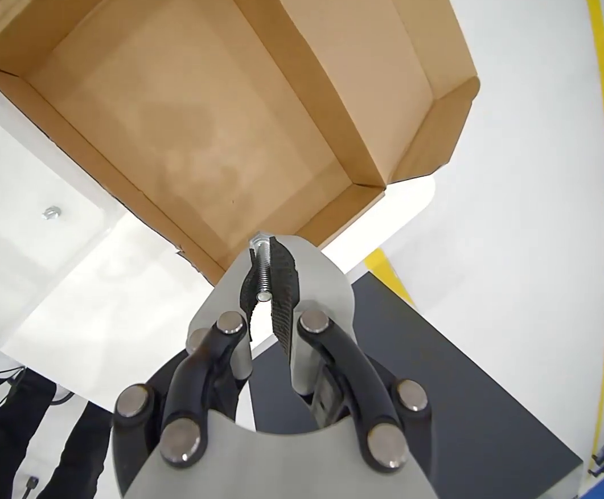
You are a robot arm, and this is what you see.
Measured from the camera, is the surface at (x=103, y=310) farther than the surface at (x=138, y=44)? Format: JSON -> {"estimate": true}
what is distance of the surface at (x=174, y=298) to the camera
Measure in cm. Format: JSON -> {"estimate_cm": 35.2}
Quick one: depth of the surface at (x=507, y=353)? Measure in cm. Format: JSON -> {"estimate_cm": 191.1}
Is the surface at (x=522, y=119) more distant from the camera than 80 cm? Format: JSON -> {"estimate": true}
From where this photo was taken, how far away is the surface at (x=302, y=124)? Measure in cm. Format: JSON -> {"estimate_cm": 32.3}
